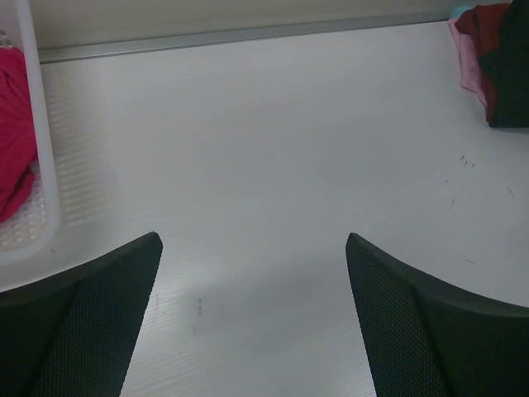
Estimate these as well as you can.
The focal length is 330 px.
the white perforated basket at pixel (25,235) approach-axis distance ahead of gripper (cm): 14
the red cloth at pixel (17,131) forward separation from the fingertips along the tool axis (cm): 24
the red cloth at pixel (17,131) sideways correction (cm; positive means right): -30
the white perforated basket left-right offset relative to the gripper (cm; use signs: + is right): -29
